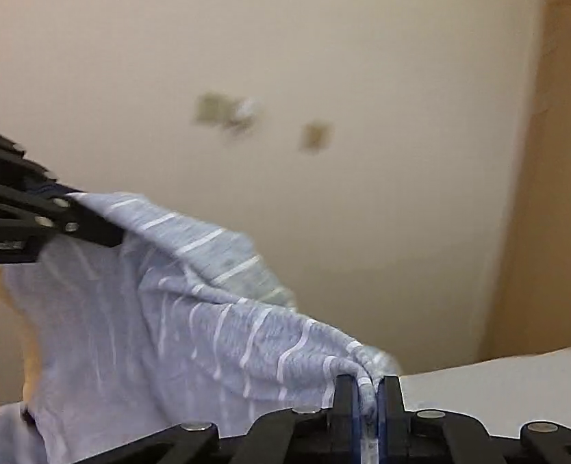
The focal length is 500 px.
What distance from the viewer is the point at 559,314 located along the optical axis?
201.3 cm

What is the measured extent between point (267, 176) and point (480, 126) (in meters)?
1.08

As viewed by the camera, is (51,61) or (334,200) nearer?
(51,61)

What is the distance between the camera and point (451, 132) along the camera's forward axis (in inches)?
79.15

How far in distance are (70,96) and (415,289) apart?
1509mm

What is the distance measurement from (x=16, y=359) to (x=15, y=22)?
915mm

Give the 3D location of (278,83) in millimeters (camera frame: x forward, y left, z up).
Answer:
(1572, 30, 470)

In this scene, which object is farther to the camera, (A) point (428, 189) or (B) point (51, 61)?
(A) point (428, 189)

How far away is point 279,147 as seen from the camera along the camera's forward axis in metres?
1.61

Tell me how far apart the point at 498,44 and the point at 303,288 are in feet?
4.73

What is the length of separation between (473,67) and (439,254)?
842 mm

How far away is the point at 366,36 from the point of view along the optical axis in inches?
67.27

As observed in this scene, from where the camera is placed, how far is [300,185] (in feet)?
5.51

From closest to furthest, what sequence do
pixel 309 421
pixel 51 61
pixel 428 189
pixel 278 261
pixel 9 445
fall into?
1. pixel 309 421
2. pixel 9 445
3. pixel 51 61
4. pixel 278 261
5. pixel 428 189

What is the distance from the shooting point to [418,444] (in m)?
0.09

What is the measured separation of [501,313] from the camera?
7.403 feet

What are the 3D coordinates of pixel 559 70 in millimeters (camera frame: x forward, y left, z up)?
(2140, -1304, 829)

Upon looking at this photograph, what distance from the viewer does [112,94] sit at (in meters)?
1.31

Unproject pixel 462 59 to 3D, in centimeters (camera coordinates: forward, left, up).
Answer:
(198.2, -72.6, 75.0)

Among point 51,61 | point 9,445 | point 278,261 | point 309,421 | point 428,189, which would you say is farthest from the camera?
point 428,189

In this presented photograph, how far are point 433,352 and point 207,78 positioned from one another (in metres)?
1.54

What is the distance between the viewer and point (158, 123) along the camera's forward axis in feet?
4.59

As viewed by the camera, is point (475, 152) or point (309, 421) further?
point (475, 152)
